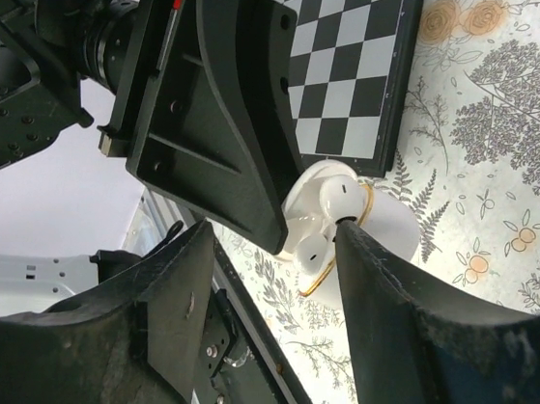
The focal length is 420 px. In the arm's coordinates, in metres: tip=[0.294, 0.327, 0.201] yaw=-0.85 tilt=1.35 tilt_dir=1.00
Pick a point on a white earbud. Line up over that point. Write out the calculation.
White earbud: pixel (342, 194)
Spot straight below the gripper: (516, 268)
Gap right in the image ≈ 0.013 m (as if seen from straight overhead; perspective puts the point's pixel left of the landing spot)
Gap up in the image ≈ 0.014 m
Image right, in the arm's axes = (cos(yaw), sin(yaw)) = (cos(-0.85), sin(-0.85)) = (0.660, -0.751)
Image up, in the arm's axes = (-sin(yaw), cos(yaw)) = (0.751, 0.660)
Move = gap right · image right + gap up · image up = 0.013 · (0.660, -0.751) + 0.014 · (0.751, 0.660) = (0.019, -0.001) m
Goal = tip + move = (0.294, 0.327) + (0.019, -0.001) = (0.313, 0.326) m
Distance to move = √(0.019² + (-0.001)²) = 0.019 m
Lined up to begin with (within 0.02 m)? 0.019 < 0.02, so yes
